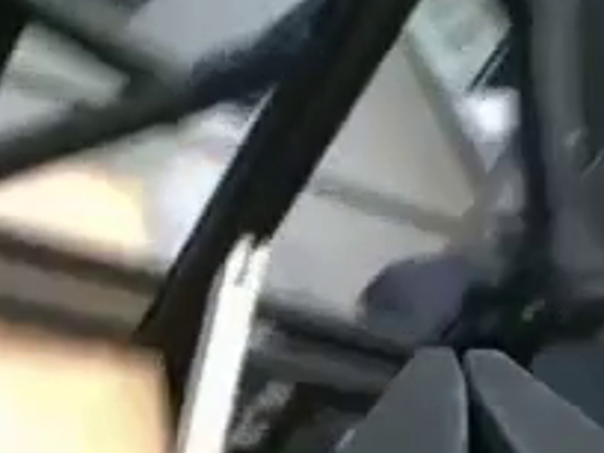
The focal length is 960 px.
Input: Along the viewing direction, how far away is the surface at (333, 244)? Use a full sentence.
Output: The surface at (333, 244) sits 291.6 centimetres from the camera.
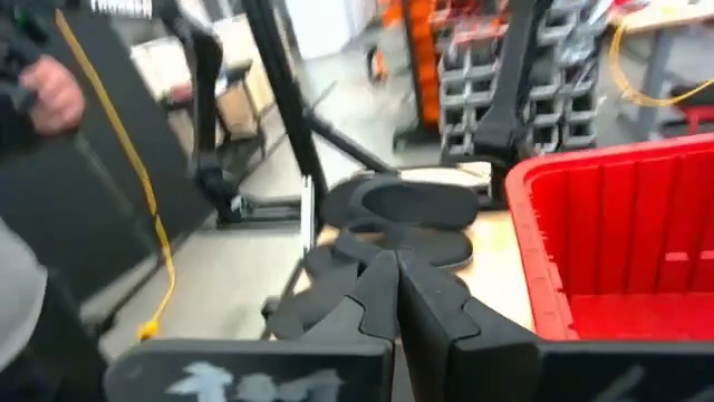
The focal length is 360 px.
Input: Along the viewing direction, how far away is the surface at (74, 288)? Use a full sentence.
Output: The surface at (74, 288) sits 203.4 centimetres from the camera.
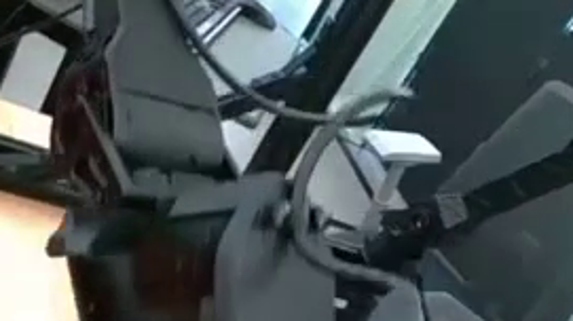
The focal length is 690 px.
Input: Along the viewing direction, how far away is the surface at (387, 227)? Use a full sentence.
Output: The surface at (387, 227) sits 94.0 centimetres from the camera.
